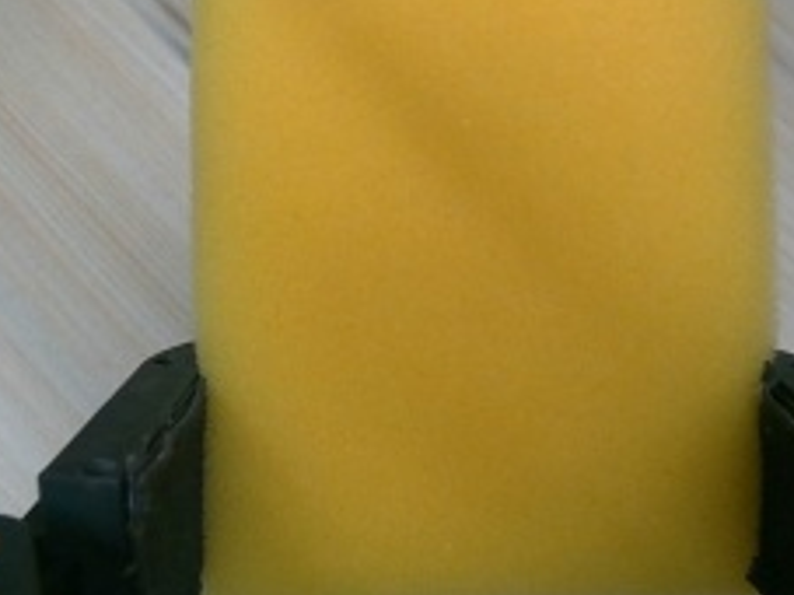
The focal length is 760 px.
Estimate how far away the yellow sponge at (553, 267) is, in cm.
9.0
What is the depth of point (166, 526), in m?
0.076
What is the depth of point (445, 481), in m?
0.089
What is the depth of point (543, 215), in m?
0.089
